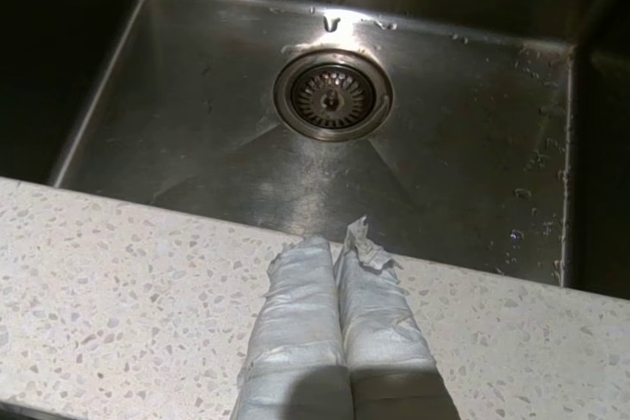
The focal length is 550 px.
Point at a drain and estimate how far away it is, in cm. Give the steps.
Pixel: (331, 94)
Endpoints: (275, 95), (390, 95)
Size in the image = 390 - 275 = 115 px
Real size ≈ 11.4 cm
Distance = focal length × real size / size in the image = 550 × 11.4 / 115 = 54.5 cm
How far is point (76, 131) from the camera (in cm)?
53.6
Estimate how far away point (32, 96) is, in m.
0.47
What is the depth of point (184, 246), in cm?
21.9
